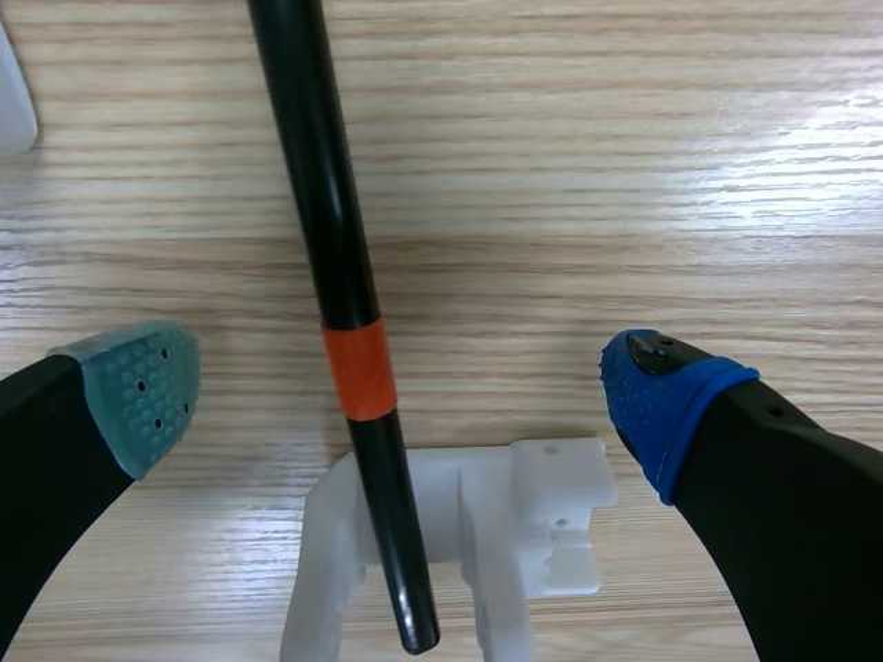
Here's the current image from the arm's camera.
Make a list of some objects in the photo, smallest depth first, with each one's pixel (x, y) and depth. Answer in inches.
black rod: [291, 37]; 3.4 in
white plastic object: [515, 517]; 5.7 in

